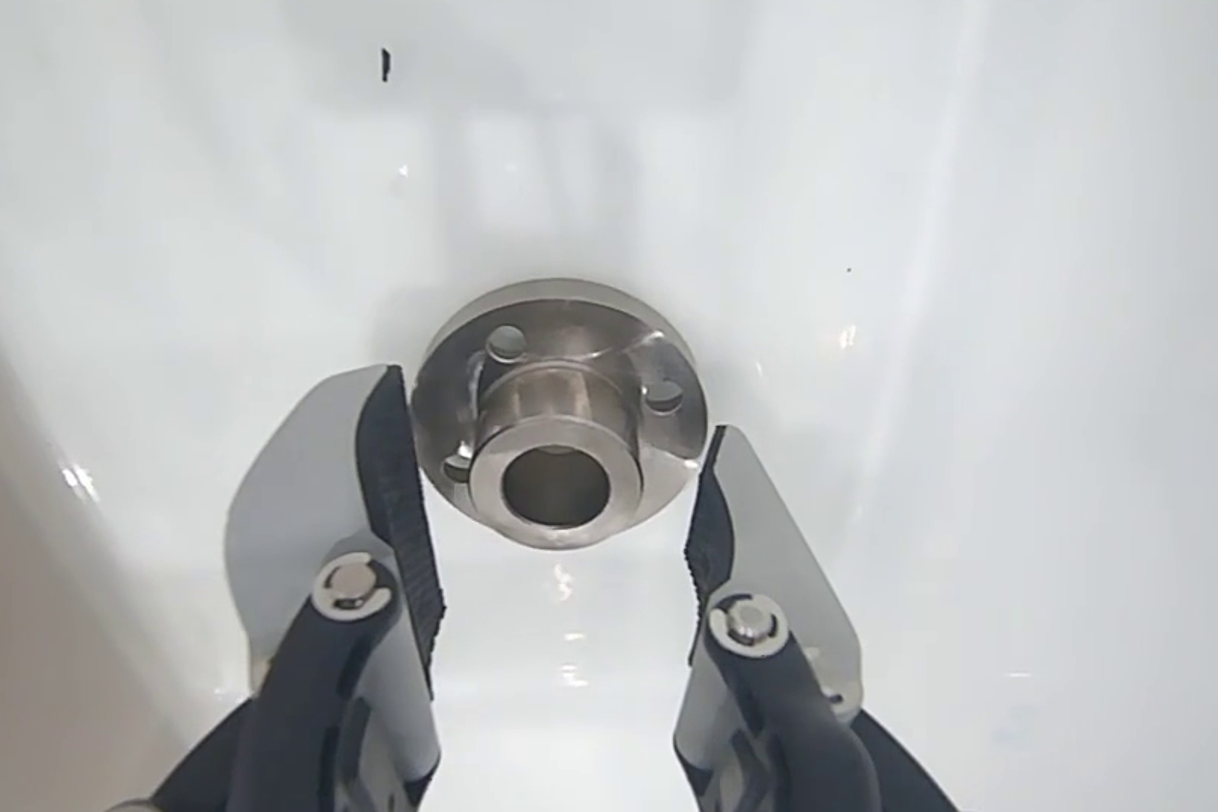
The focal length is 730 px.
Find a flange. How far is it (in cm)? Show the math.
Pixel: (557, 402)
Edge pixels: (511, 285), (602, 539)
Span in the image = √((602 - 511)² + (539 - 285)²) = 270 px
Actual span ≈ 4.8 cm
Distance from the camera = focal length · actual span / span in the image = 730 · 4.8 / 270 = 13.0 cm
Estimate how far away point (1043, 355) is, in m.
0.134
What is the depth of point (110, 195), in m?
0.118
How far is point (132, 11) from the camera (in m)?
0.102
